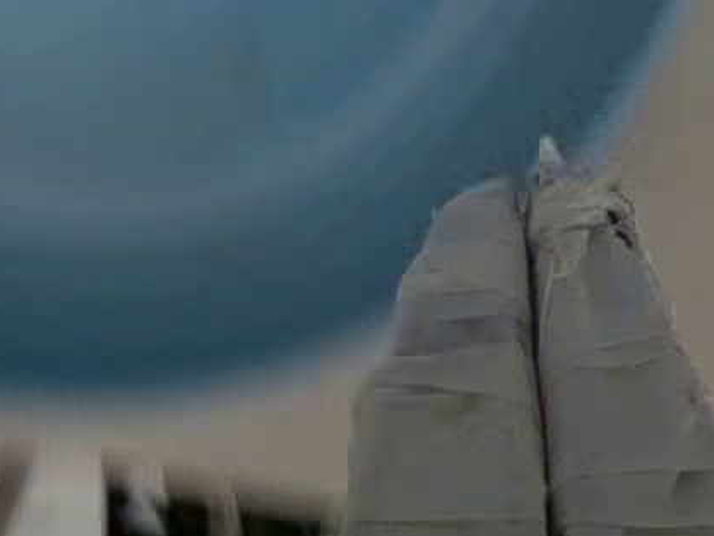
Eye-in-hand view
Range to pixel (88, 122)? about 7.5 in
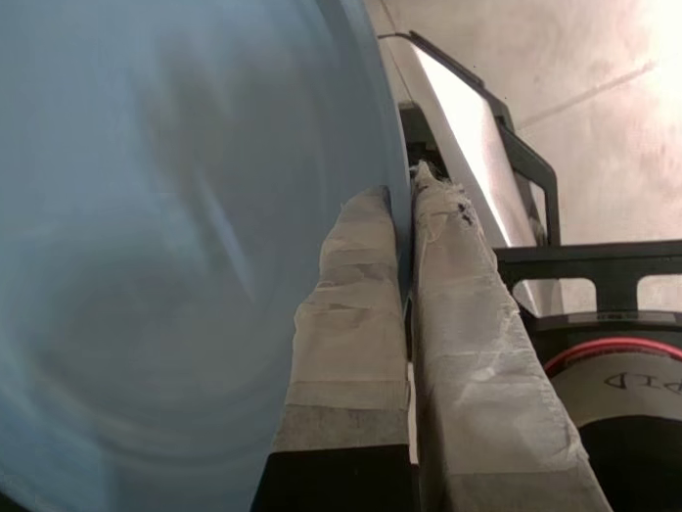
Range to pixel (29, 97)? about 7.9 in
